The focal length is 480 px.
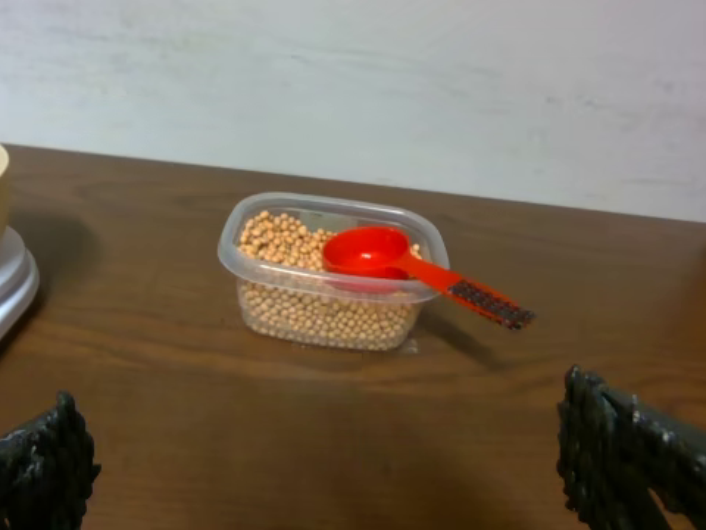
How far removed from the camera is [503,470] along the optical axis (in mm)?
286

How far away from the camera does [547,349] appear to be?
1.274ft

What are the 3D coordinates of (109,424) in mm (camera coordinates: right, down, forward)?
(-140, 92, 263)

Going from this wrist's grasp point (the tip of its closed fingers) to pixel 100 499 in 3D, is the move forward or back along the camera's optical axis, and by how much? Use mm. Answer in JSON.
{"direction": "forward", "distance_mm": 133}

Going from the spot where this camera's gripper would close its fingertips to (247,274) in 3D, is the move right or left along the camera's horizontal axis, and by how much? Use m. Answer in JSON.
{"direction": "left", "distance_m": 0.058}

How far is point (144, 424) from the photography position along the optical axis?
267mm

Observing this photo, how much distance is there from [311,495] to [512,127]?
0.488 m

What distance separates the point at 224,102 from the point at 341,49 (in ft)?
0.486

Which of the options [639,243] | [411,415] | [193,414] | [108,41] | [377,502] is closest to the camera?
[377,502]

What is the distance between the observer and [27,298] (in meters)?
0.315

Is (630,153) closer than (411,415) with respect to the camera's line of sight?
No

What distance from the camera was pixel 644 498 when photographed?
0.231ft

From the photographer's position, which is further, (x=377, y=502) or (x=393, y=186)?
(x=393, y=186)

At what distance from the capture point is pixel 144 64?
0.520 meters

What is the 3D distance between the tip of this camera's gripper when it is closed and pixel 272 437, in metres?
0.198

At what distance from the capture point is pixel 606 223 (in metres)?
0.624

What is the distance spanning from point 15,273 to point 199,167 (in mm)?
310

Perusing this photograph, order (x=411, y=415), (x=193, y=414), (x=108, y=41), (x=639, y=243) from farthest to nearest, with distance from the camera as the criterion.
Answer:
(x=639, y=243)
(x=108, y=41)
(x=411, y=415)
(x=193, y=414)

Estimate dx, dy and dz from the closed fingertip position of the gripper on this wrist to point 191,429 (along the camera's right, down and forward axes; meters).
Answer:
(-0.085, 0.061, 0.177)

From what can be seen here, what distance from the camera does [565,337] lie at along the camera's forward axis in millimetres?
406

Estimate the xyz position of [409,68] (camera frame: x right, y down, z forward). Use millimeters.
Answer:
(62, -220, 540)

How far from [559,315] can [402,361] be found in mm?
167

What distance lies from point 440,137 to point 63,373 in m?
0.472

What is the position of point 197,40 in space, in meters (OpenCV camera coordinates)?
(-0.171, -0.248, 0.510)

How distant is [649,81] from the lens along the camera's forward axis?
22.25 inches

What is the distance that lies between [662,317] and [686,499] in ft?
1.499
